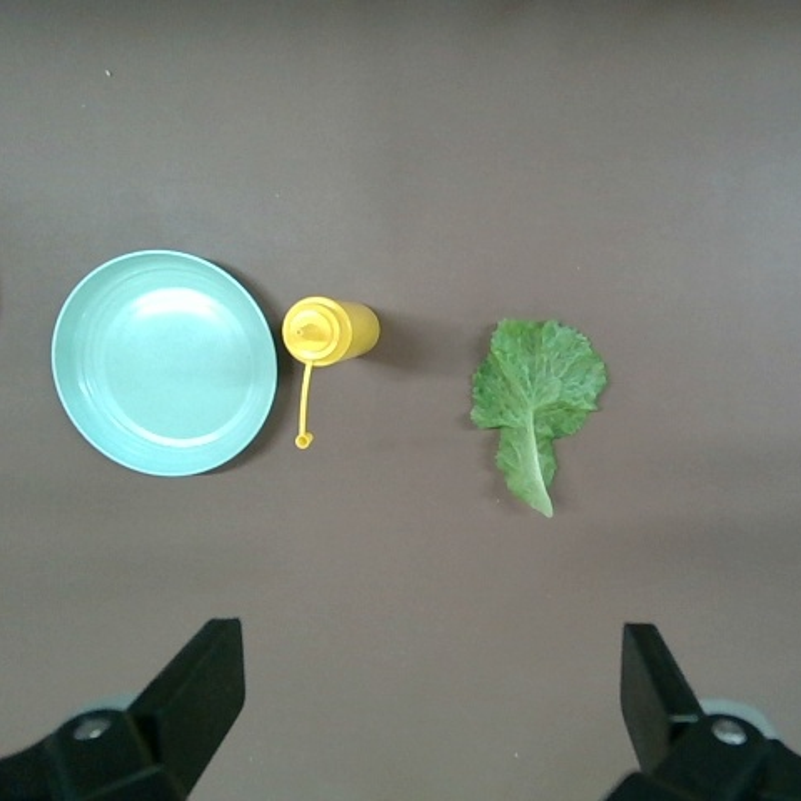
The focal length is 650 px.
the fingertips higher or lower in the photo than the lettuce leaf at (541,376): lower
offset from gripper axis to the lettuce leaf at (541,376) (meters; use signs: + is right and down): 0.07, -0.04
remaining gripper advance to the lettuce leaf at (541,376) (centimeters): 41
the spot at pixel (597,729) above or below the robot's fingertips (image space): below
